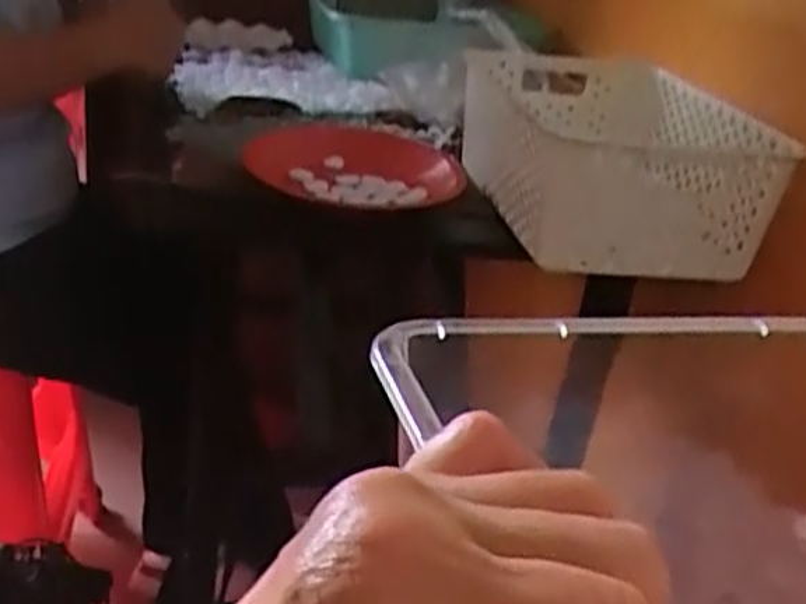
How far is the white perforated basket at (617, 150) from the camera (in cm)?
89.5
